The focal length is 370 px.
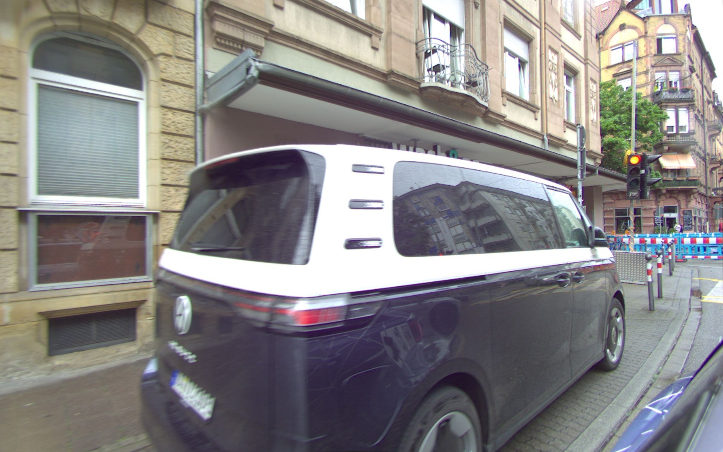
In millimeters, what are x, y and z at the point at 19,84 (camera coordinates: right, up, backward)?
(-3428, 1344, -3795)

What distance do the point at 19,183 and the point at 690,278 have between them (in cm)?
1409

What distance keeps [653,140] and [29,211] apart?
111 feet

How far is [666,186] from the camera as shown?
30.2 m

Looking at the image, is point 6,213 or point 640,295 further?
point 640,295

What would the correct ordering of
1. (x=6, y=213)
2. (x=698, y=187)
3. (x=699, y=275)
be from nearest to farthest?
(x=6, y=213)
(x=699, y=275)
(x=698, y=187)

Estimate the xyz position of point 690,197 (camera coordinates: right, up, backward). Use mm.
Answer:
(27521, 1953, -30868)

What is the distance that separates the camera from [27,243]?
3.81 metres

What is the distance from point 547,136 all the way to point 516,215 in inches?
399

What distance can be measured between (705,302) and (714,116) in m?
49.4

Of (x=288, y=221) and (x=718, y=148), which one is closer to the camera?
(x=288, y=221)

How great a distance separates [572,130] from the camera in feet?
44.3

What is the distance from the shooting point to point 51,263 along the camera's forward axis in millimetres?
3943

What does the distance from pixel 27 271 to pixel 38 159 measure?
1.18 meters

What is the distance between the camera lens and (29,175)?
13.3ft

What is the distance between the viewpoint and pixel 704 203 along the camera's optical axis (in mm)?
34861

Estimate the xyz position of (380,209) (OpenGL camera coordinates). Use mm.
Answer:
(104, 50, -1663)

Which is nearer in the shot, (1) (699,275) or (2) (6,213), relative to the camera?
(2) (6,213)

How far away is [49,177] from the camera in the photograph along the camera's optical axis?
13.7 feet

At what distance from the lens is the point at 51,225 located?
3.94 m

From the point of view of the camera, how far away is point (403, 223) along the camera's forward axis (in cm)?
204

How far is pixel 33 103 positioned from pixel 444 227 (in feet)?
15.2

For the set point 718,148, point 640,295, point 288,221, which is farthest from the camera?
point 718,148
